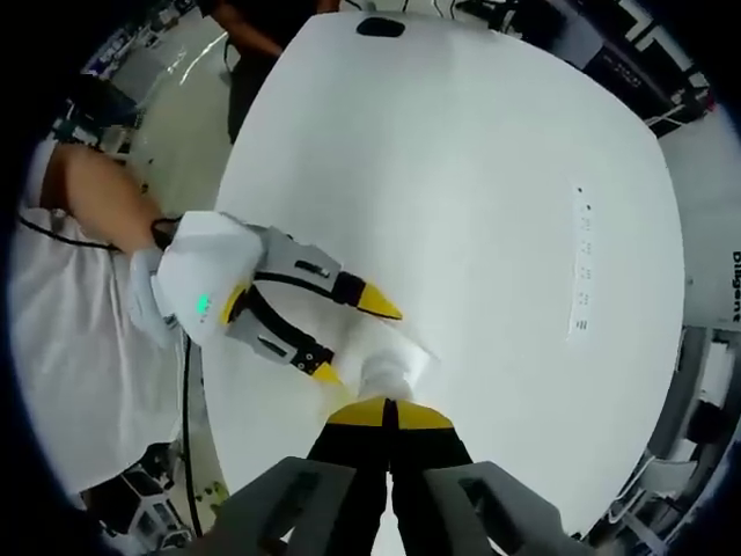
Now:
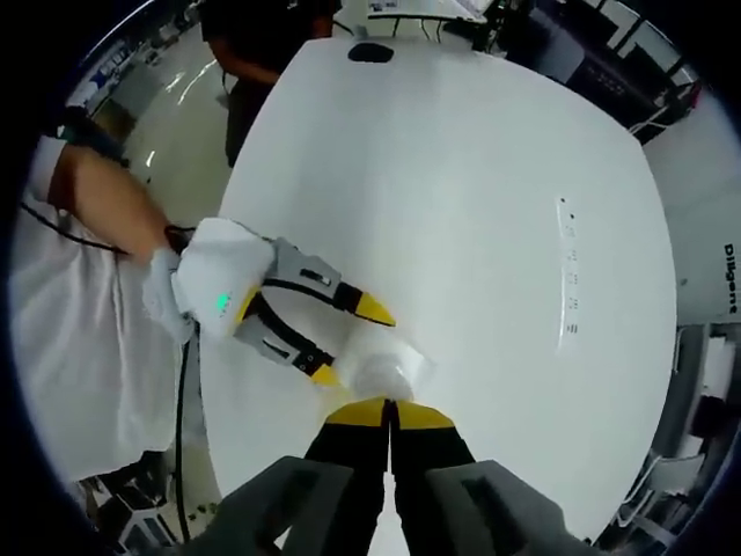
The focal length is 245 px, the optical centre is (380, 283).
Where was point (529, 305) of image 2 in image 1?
[539, 300]
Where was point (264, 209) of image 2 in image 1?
[262, 193]
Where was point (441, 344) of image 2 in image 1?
[446, 339]
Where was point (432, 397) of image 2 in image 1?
[432, 397]
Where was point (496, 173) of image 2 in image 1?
[510, 158]
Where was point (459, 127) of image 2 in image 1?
[471, 108]
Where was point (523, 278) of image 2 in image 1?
[535, 272]
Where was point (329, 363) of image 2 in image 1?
[329, 360]
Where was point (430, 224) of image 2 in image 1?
[439, 211]
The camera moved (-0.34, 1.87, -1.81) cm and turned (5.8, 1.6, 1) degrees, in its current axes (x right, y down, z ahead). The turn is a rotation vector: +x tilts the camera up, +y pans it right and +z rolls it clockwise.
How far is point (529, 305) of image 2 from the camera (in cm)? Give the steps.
Same point in image 1: (539, 300)
Lens distortion: too large to triangulate
Depth ~ 32.9 cm
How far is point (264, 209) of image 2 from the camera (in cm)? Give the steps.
Same point in image 1: (262, 193)
Lens distortion: too large to triangulate
Depth ~ 33.0 cm
